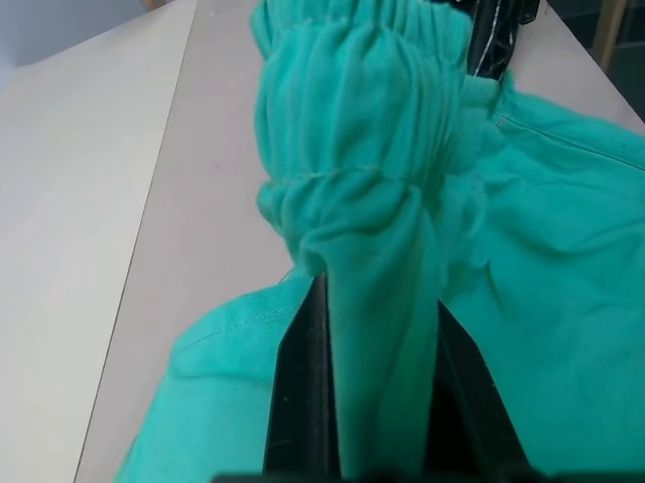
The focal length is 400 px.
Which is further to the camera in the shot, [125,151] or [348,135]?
[125,151]

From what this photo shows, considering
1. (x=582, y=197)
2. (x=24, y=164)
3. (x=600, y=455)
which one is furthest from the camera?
(x=24, y=164)

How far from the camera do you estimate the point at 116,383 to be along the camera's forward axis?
0.263 meters

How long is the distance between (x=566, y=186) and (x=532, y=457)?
0.389 ft

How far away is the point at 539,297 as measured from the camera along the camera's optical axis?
0.157 meters

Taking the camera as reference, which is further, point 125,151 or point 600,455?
point 125,151

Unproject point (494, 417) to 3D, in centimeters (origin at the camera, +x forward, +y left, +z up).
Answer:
(6.1, -2.7, -2.7)

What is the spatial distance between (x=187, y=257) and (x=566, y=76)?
30.4 centimetres

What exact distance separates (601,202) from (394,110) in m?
0.152

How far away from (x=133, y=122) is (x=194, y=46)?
0.141m

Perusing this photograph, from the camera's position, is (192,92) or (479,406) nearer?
(479,406)

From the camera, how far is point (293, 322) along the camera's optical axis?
70mm

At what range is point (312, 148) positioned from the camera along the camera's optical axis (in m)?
0.068

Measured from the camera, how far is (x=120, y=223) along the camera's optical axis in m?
0.357

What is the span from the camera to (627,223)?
0.540 feet

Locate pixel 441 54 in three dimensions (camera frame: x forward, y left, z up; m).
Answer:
(0.076, -0.024, 0.037)

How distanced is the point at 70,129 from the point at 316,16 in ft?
1.801

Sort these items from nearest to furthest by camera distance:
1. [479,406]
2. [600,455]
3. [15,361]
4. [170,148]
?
[479,406]
[600,455]
[15,361]
[170,148]

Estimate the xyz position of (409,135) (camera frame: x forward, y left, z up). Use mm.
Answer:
(70, -16, 19)

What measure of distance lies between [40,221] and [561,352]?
47.0cm

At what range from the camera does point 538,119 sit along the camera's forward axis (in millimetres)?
200

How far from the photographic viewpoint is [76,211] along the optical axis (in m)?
0.395

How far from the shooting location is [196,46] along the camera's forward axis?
50.9cm
